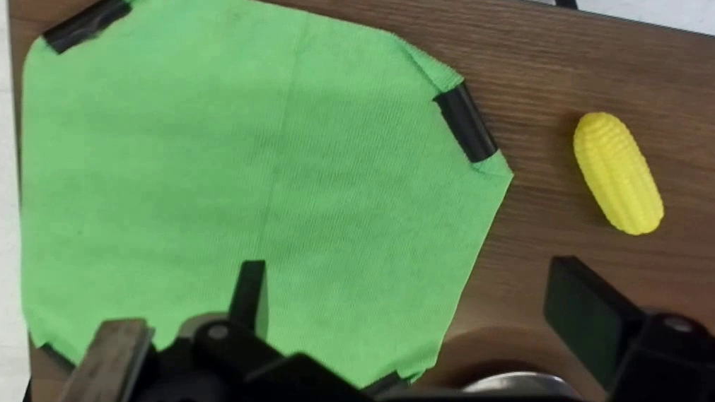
how far away is the spot at pixel [602, 361] from the camera in this shot
13 cm

Work out how far the spot at pixel [487, 348] is from the camera's viewpoint.
38 cm

Is the gap between the camera and the spot at pixel [194, 35] smaller than 60 cm? Reply YES or NO.
YES

Could you estimate how far the spot at pixel [313, 338] is from the camera?
35 cm

Which of these two is further from the camera: the spot at pixel [255, 210], the spot at pixel [438, 347]?
the spot at pixel [438, 347]

Distance of the spot at pixel [244, 150] from the lens?
30 cm

What distance is there between the spot at pixel [602, 361] and the spot at pixel [313, 338]?
24 cm

For the log: distance between the spot at pixel [255, 210] and the spot at pixel [194, 35]?
10 cm

